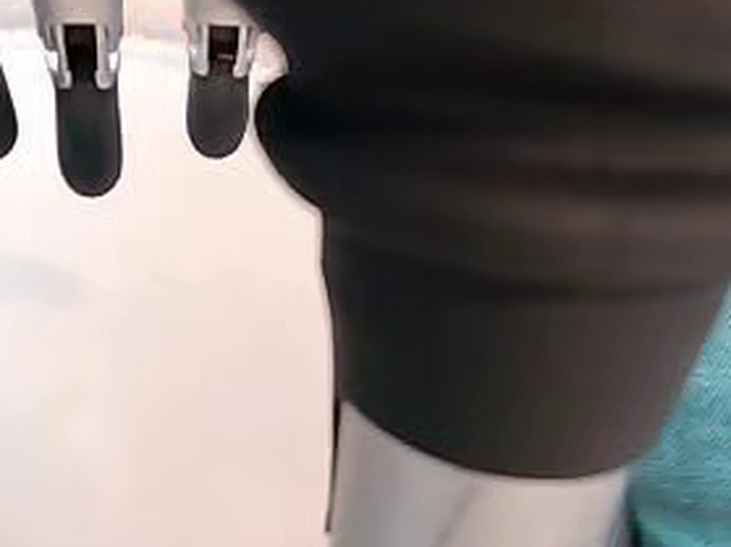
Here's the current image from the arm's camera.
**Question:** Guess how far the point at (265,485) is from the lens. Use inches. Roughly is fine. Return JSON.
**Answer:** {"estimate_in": 10}

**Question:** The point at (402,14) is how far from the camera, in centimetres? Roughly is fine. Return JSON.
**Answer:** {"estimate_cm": 5}

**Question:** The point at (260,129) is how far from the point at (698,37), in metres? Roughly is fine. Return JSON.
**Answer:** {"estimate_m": 0.03}

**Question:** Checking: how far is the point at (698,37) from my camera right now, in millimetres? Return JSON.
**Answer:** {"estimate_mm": 51}

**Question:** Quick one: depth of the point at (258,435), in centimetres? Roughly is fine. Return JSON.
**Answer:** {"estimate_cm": 24}

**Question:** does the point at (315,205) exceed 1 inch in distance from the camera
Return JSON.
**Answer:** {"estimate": true}

